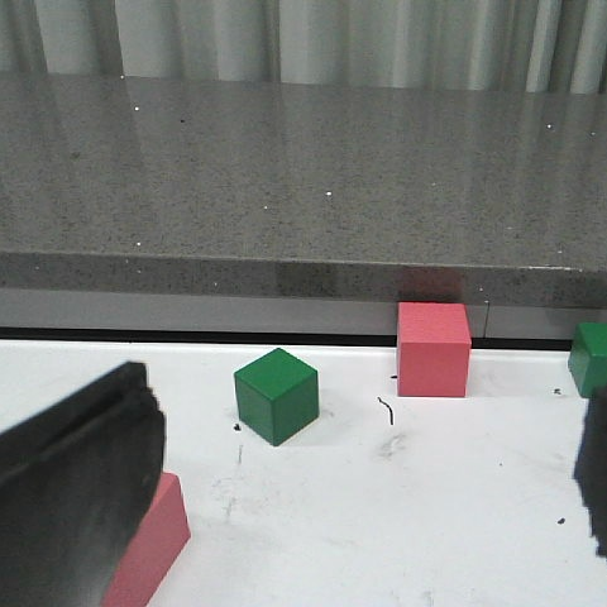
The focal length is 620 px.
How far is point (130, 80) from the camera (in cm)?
105.3
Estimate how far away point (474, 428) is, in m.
0.51
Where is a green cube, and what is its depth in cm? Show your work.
Location: (277, 386)
Edge pixels: (242, 419), (313, 369)
Span in pixels = sqrt((313 - 242)**2 + (419 - 369)**2) = 87 px
Actual span ~ 7.0 cm
Depth = focal length * actual span / span in pixels = 620 * 7.0 / 87 = 49.9 cm
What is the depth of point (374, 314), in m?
0.58
